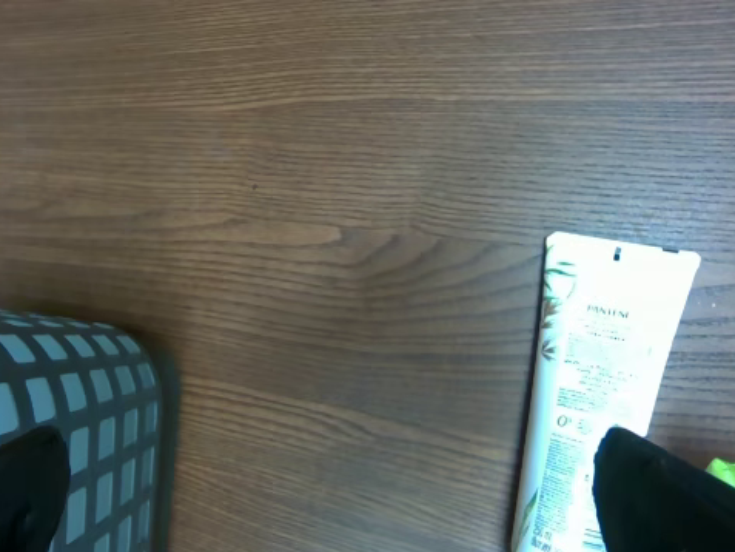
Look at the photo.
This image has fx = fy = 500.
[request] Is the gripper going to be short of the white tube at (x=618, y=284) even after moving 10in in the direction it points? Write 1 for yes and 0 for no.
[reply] 0
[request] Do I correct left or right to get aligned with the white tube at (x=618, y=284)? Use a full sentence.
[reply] Relative to my fingers, the white tube at (x=618, y=284) is on my right.
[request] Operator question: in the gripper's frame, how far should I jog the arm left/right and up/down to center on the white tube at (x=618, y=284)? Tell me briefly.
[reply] It's 6.5in to the right and 2.1in down.
